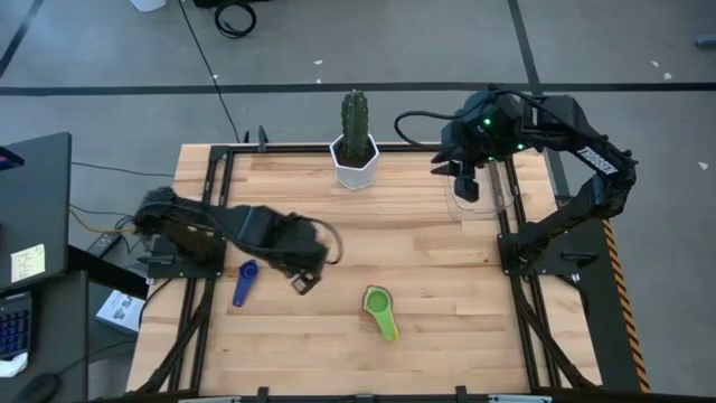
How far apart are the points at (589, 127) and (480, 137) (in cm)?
16.5
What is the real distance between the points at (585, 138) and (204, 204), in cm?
61.4
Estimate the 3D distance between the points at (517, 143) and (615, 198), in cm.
23.2
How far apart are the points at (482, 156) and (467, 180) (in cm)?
5.2
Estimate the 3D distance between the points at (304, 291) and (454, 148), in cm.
38.7
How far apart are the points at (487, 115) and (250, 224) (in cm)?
40.2
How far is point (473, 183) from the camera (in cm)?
64.6
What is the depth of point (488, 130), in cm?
57.4
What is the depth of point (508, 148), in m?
0.599
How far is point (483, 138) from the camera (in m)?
0.625
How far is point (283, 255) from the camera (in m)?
0.604
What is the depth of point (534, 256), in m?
0.928
